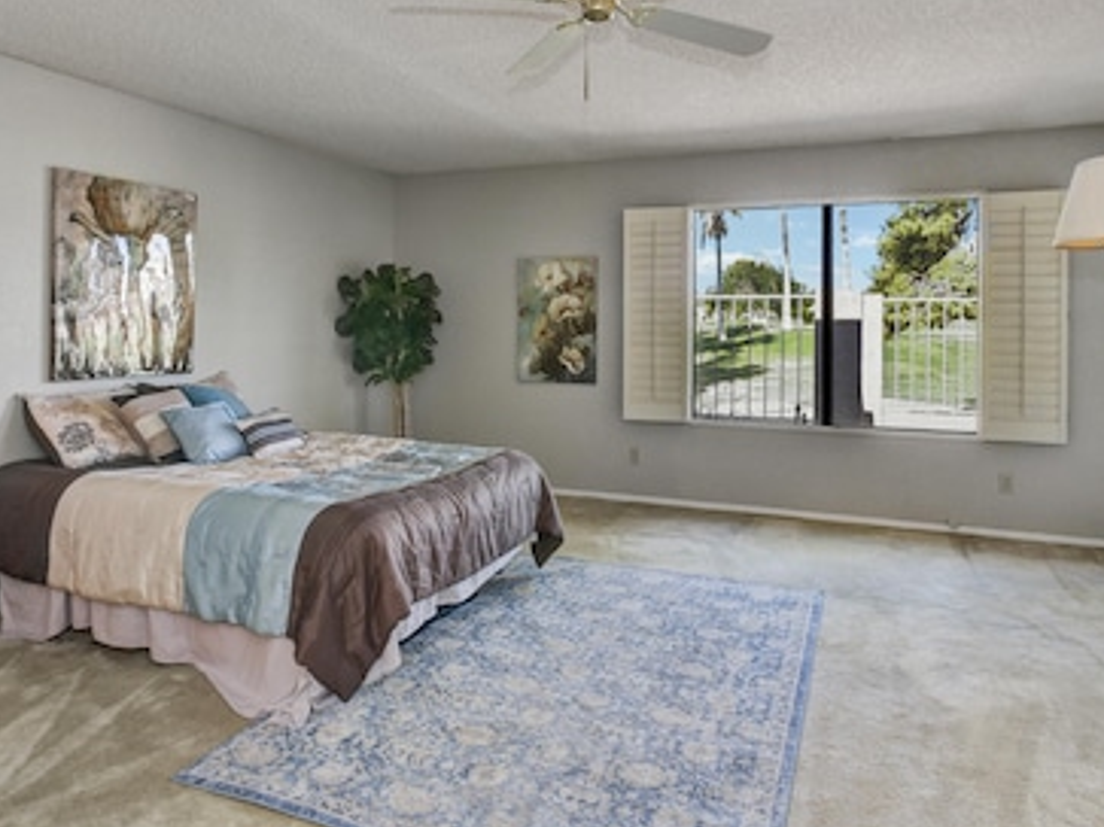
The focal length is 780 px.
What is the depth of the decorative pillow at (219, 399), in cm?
448.0
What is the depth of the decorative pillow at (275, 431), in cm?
430.7
